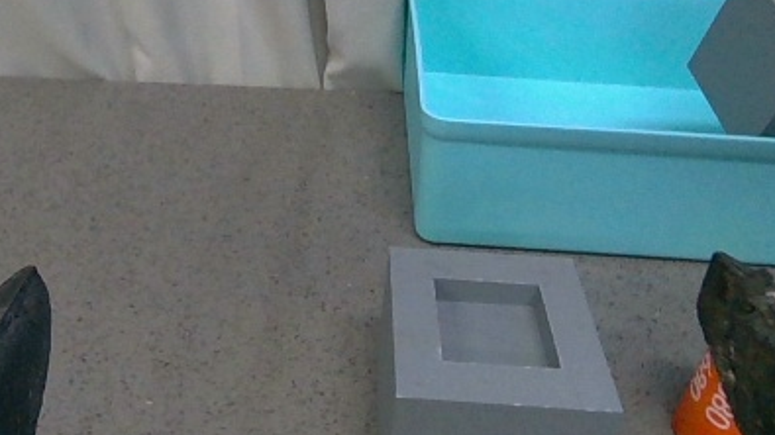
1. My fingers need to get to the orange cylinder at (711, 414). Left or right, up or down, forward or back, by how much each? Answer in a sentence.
I can touch the orange cylinder at (711, 414) with my fingertips by moving 18.8 cm right, 22.7 cm down and 17.4 cm forward.
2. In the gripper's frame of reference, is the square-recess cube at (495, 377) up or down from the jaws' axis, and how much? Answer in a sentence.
In the end effector frame, the vertical misalignment between the approach axis and the square-recess cube at (495, 377) is 17.8 cm down.
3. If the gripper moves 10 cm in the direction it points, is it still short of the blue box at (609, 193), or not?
Yes
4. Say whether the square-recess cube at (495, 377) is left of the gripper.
No
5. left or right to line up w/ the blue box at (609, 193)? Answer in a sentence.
Relative to the gripper, the blue box at (609, 193) is on the right.
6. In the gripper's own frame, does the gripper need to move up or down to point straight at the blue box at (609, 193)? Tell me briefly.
It's down.
